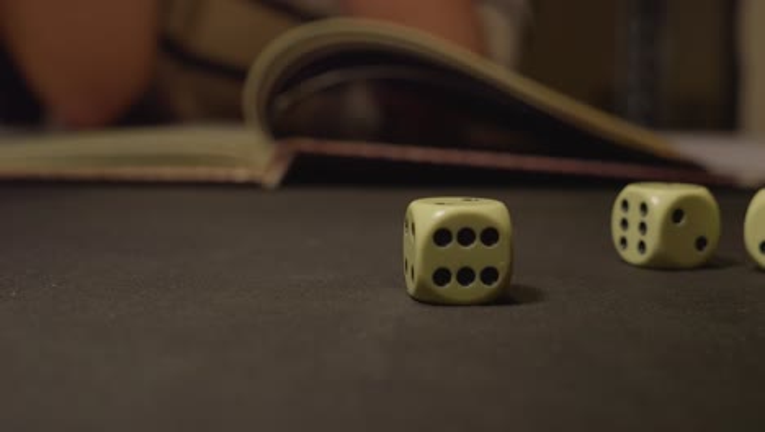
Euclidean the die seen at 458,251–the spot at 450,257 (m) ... 0.002
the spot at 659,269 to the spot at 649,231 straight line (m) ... 0.007
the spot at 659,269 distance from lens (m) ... 0.248
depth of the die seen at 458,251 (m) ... 0.219
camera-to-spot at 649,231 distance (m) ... 0.247
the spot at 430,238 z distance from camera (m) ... 0.219
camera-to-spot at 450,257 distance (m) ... 0.217
